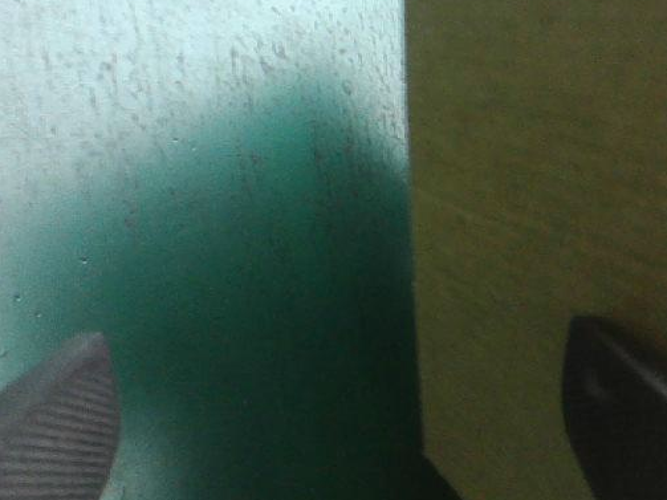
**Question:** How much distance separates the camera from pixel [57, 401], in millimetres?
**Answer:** 98 millimetres.

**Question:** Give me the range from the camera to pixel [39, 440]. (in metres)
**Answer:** 0.094 metres.

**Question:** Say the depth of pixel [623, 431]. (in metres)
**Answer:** 0.100 metres.

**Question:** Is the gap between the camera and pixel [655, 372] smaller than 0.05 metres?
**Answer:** No.

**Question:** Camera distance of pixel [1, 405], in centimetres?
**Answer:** 9.3 centimetres.

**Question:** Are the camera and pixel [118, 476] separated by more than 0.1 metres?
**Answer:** Yes.

